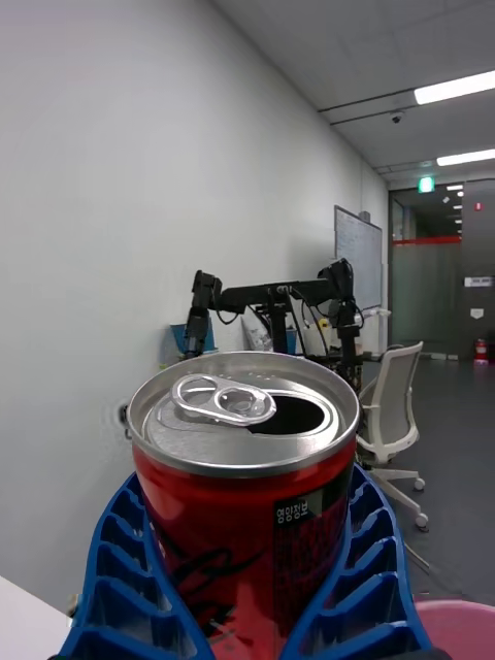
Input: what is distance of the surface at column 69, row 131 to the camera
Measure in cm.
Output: 144.0 centimeters, roughly.
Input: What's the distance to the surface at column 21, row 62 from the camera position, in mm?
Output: Close to 1282 millimeters.
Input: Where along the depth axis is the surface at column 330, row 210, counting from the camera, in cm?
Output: Looks like 390.7 centimeters.
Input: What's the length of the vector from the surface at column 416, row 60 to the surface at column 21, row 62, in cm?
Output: ~289.3 centimeters
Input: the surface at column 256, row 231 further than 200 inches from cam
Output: no
